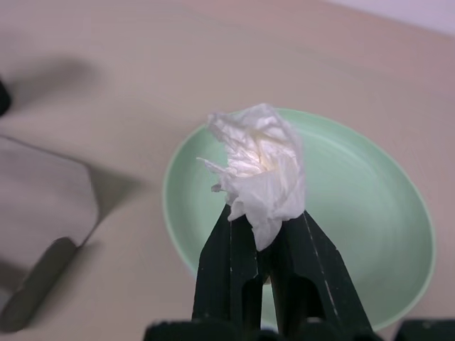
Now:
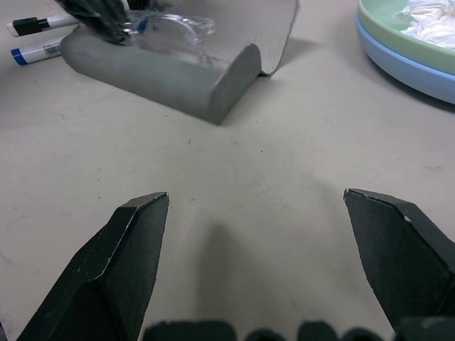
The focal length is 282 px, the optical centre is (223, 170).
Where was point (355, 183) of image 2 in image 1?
out of view
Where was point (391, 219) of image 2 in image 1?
on the gripper
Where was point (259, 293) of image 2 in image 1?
out of view
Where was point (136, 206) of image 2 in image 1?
on the gripper
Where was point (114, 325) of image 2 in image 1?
on the gripper
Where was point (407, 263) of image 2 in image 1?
on the gripper
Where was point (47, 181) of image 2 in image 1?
out of view
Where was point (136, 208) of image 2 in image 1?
on the gripper
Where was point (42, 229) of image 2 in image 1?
out of view
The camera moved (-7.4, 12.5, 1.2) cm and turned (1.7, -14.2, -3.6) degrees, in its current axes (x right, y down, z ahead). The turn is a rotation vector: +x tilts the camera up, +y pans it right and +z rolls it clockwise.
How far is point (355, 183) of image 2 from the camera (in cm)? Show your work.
In image 1: out of view, so can't triangulate
Depth ≈ 12.4 cm
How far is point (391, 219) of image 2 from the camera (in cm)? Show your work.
In image 1: it moves with the camera, so can't triangulate
Depth ≈ 7.4 cm
